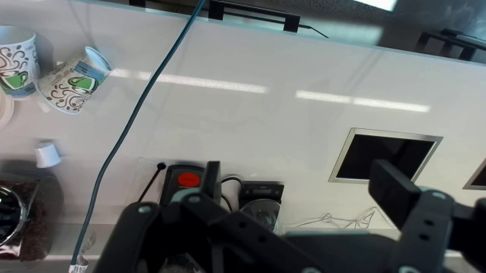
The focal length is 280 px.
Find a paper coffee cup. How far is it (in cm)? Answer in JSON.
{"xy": [68, 85], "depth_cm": 50.8}
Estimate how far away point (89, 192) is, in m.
0.750
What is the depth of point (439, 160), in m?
0.847
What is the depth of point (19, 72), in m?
0.492
